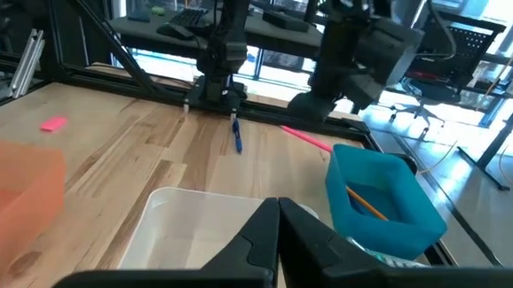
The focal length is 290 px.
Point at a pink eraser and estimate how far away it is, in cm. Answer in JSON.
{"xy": [53, 123], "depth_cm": 50.3}
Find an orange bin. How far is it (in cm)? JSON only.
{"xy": [13, 172], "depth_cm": 34.6}
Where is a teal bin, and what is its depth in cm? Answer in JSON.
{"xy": [368, 171], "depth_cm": 52.7}
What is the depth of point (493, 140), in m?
2.830
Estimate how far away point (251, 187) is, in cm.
46.0
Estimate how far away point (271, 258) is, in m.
0.062
